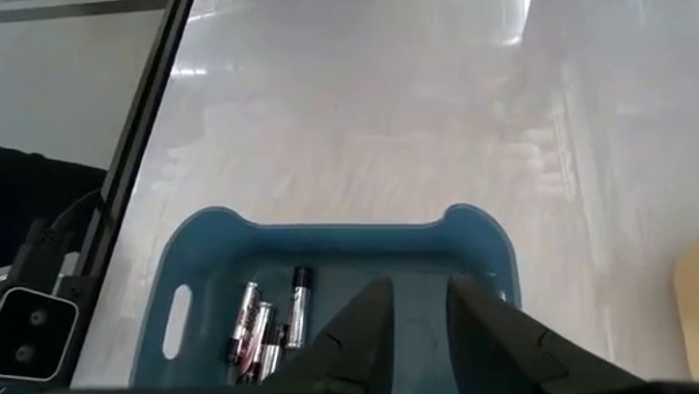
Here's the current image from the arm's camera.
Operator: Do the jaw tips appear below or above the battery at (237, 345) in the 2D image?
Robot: above
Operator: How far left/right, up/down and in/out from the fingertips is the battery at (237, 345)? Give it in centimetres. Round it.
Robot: 8 cm to the left, 8 cm down, 9 cm forward
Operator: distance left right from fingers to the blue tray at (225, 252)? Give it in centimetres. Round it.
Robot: 9 cm to the left
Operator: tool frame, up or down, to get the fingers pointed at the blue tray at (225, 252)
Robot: down
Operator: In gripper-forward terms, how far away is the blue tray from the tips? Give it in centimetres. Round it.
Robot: 11 cm
